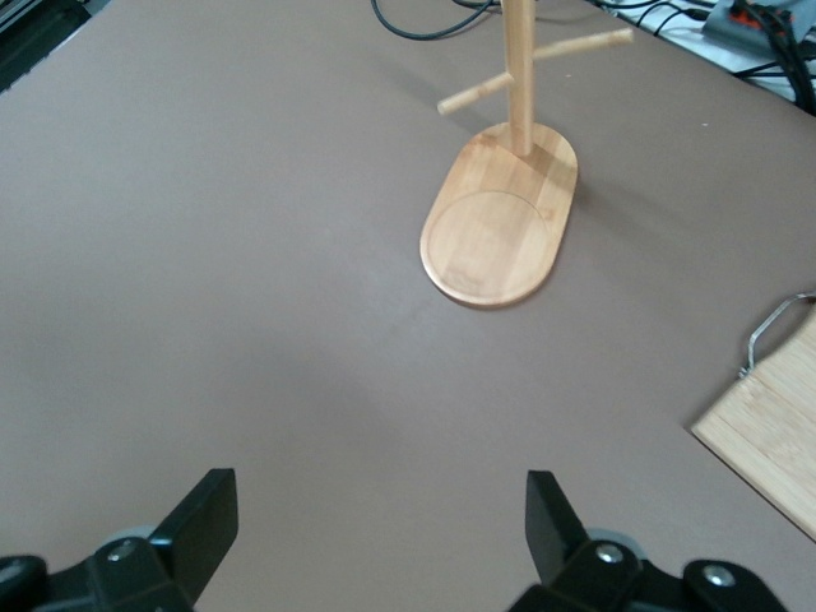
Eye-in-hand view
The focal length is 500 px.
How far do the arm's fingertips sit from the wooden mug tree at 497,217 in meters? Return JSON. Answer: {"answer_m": 0.39}
